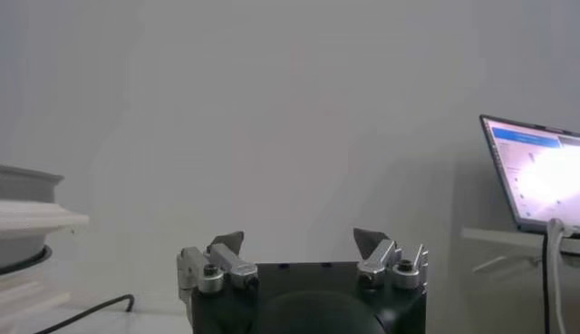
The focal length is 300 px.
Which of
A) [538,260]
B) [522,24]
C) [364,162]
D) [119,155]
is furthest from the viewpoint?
[522,24]

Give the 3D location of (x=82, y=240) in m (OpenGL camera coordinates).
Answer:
(-0.385, -0.128, -0.545)

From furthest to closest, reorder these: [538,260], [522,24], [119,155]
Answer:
1. [522,24]
2. [119,155]
3. [538,260]

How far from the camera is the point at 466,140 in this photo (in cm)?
69.0

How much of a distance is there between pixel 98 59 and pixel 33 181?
0.427 meters

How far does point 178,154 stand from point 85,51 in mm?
260

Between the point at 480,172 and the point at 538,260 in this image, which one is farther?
the point at 480,172

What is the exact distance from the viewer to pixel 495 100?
0.710 metres

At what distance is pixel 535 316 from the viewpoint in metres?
0.668

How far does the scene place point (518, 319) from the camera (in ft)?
2.179

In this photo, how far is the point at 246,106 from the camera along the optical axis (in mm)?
611

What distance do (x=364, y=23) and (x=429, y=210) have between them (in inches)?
17.18

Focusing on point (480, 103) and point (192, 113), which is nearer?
point (192, 113)

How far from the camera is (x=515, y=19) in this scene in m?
0.733

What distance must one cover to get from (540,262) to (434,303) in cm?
23.2

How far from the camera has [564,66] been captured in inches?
29.36

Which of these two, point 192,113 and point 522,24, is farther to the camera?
point 522,24

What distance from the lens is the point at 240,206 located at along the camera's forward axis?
1.950 feet

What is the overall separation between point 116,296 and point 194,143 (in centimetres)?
31.4

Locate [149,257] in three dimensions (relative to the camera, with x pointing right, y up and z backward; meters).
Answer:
(-0.269, -0.162, -0.560)

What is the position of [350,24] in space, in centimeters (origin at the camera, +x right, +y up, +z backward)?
(12.5, 31.9, -65.7)

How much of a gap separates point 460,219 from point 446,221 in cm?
3.6

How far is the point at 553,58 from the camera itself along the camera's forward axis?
2.436 ft
